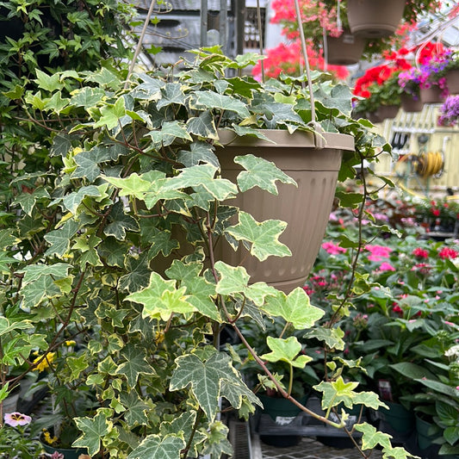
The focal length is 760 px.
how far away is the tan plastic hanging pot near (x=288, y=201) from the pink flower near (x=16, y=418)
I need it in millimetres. 585
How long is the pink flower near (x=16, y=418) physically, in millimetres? 43
